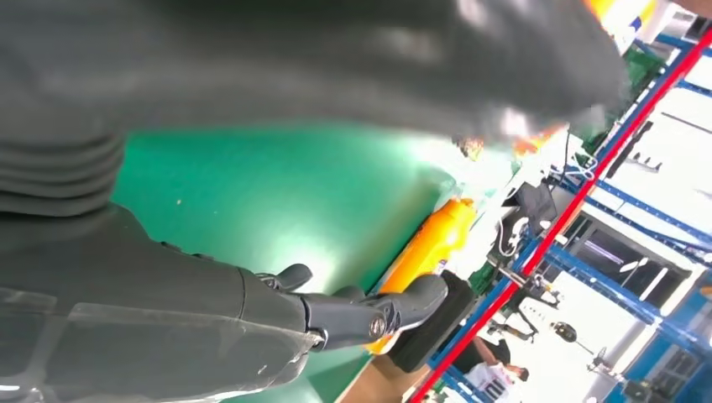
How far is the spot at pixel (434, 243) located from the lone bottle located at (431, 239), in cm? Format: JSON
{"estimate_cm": 0.8}
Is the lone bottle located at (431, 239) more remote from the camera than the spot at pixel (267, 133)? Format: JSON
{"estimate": true}
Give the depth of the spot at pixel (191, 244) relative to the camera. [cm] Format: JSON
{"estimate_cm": 27.7}
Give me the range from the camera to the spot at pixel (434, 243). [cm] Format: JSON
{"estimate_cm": 58.1}
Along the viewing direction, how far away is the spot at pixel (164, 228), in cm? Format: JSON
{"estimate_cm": 25.2}
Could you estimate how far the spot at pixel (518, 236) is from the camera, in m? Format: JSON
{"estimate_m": 1.246}
